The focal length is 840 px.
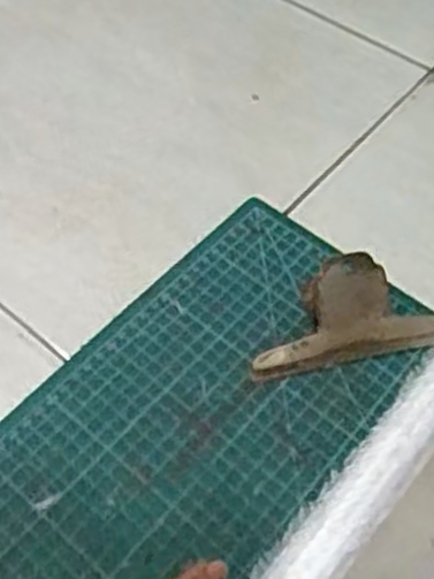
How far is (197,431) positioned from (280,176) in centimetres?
21.1

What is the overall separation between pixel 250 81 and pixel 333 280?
23.5cm

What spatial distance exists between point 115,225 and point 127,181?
0.043 m

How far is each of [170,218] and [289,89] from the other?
0.174m

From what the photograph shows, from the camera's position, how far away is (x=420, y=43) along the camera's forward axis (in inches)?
27.98

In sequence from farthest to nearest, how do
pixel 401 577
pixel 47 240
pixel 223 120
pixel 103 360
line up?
pixel 223 120, pixel 47 240, pixel 103 360, pixel 401 577

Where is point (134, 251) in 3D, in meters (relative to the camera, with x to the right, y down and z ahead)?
(-0.057, -0.026, 0.574)

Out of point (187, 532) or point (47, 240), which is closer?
point (187, 532)

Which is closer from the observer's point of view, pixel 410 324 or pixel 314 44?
pixel 410 324

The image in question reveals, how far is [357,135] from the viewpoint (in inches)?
25.62

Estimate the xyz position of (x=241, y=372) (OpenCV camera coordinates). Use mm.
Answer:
(15, 50, 524)

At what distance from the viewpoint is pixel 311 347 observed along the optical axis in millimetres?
525

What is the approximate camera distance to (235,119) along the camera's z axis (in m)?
0.657

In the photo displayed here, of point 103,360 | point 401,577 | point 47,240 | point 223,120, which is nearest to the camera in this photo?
point 401,577

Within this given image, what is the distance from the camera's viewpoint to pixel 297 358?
525mm

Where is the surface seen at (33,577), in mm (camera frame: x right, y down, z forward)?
(-95, 148, 454)

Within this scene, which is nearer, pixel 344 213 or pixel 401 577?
pixel 401 577

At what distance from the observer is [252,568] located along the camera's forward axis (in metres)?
0.457

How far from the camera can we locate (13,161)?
62.0cm

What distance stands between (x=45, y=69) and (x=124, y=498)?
377mm

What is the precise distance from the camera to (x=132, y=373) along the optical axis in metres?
0.520

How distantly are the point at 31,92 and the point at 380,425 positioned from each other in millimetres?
380

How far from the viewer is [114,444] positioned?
495 millimetres
